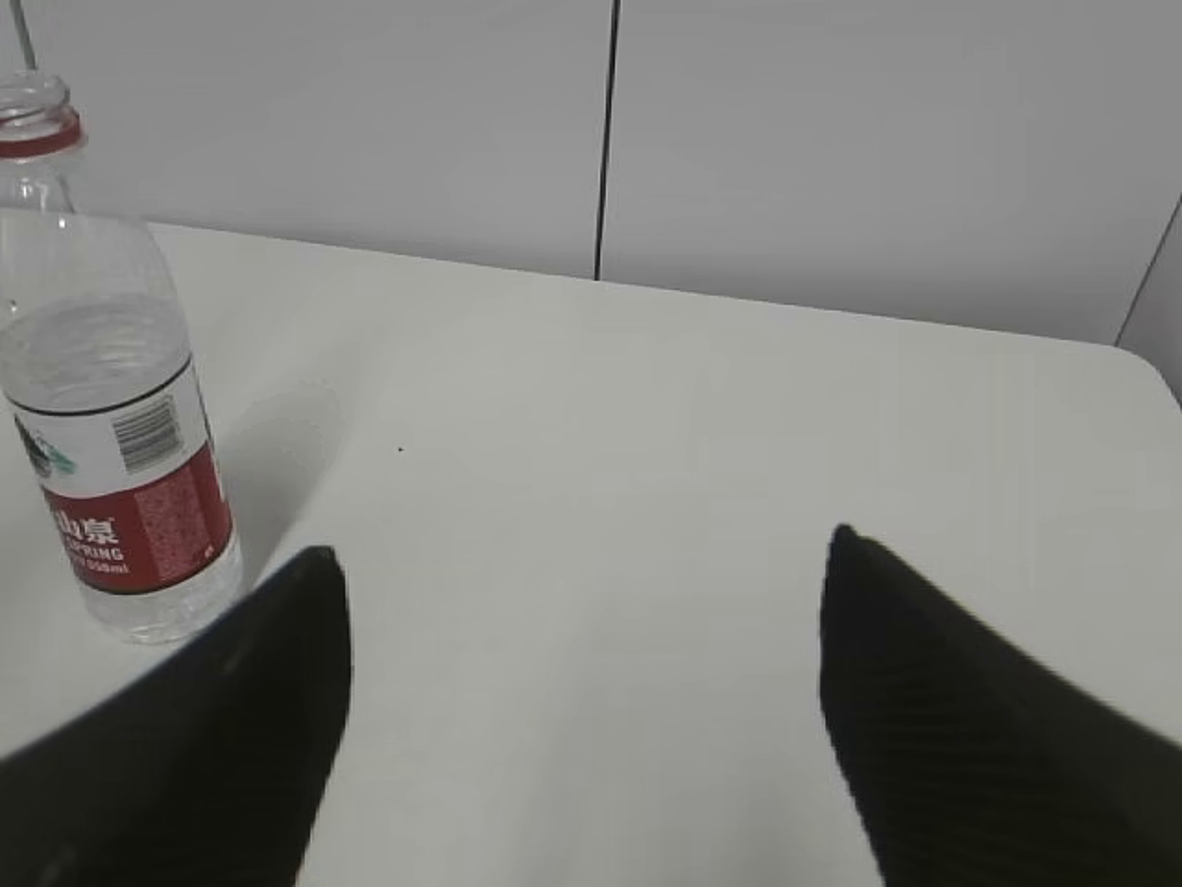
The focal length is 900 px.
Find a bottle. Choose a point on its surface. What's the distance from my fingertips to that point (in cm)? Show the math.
Where the fingertips would meet: at (586, 599), depth ≈ 12.1 cm
Bottle: at (100, 388), depth ≈ 30.1 cm
Ahead = object depth - fingertip depth = 30.1 - 12.1 = 18.0 cm
Right of the fingertips ≈ -16.2 cm
Down from the fingertips ≈ -3.2 cm
Distance = √(ahead² + right² + down²) = √(18.0² + (-16.2)² + (-3.2)²) = 24.4 cm
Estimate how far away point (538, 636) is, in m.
0.393
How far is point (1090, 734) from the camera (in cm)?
7.5
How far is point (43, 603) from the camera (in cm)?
39.2
